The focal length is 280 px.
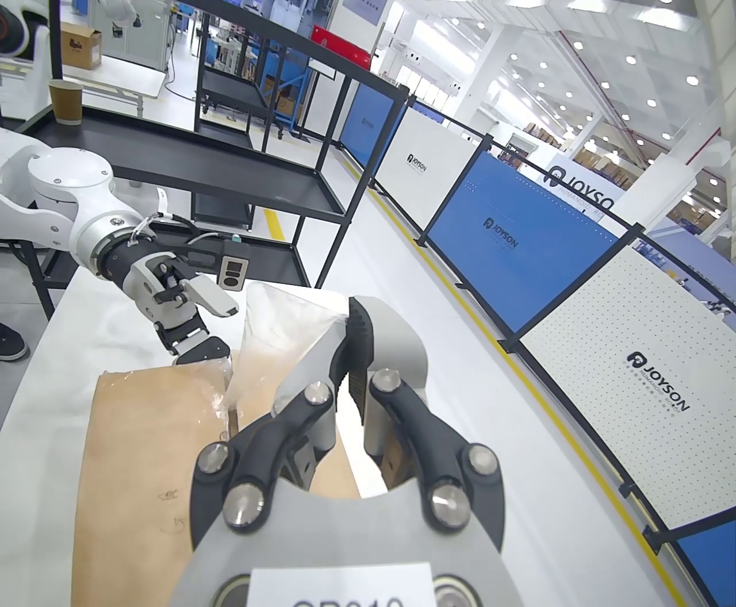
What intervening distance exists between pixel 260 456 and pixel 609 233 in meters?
2.181

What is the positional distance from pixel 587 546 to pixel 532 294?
1.441 metres

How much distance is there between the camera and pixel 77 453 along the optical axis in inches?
12.99

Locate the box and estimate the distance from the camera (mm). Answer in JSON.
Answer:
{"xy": [138, 459], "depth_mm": 238}

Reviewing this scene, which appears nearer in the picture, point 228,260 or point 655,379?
point 228,260

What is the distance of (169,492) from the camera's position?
232 millimetres

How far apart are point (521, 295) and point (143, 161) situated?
7.293ft

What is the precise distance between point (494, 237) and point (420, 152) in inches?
40.19

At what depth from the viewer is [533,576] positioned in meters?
1.040

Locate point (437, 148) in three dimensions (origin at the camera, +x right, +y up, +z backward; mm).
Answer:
(651, 1268, -2315)

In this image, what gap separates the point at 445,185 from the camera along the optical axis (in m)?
2.352

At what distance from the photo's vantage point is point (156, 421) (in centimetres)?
26.6

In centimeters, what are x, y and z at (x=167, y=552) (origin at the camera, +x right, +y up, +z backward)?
(-15.0, -19.8, -20.4)

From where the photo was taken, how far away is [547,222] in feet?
6.038

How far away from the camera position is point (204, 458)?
0.240ft

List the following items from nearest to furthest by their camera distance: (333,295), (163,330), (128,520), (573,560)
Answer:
(128,520), (163,330), (333,295), (573,560)

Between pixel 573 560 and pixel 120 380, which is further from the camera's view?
pixel 573 560

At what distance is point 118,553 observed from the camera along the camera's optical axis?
0.191 meters
